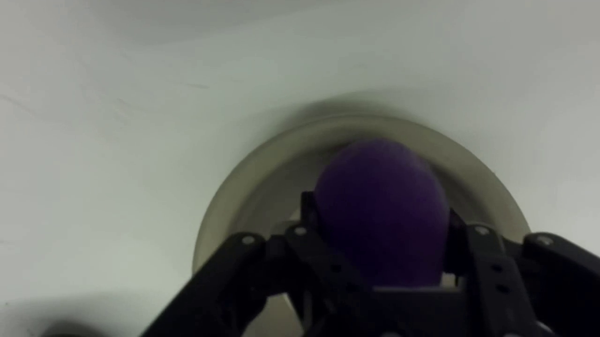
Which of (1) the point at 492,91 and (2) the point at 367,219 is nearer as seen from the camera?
(2) the point at 367,219

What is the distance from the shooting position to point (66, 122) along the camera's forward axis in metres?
0.21

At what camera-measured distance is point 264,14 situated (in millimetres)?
175

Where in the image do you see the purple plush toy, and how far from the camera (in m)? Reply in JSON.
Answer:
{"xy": [382, 206], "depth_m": 0.128}

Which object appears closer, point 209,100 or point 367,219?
point 367,219

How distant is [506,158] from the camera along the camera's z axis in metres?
0.18

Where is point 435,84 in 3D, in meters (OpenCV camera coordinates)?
(0.067, -0.043, 0.173)

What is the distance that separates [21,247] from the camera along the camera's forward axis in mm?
241

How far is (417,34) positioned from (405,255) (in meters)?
0.11

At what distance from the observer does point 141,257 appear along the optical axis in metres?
0.23

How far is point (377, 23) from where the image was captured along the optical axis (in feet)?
0.55

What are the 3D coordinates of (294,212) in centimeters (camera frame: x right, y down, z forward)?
(-0.5, 2.4, 19.5)

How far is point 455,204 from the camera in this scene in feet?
0.57

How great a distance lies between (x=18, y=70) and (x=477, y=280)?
0.26 m

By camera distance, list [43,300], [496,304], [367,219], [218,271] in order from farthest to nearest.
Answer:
[43,300], [367,219], [218,271], [496,304]

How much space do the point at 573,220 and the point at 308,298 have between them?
16.2 centimetres

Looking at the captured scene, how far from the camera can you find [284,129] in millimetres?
190

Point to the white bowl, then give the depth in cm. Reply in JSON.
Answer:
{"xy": [243, 182], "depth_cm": 18.8}
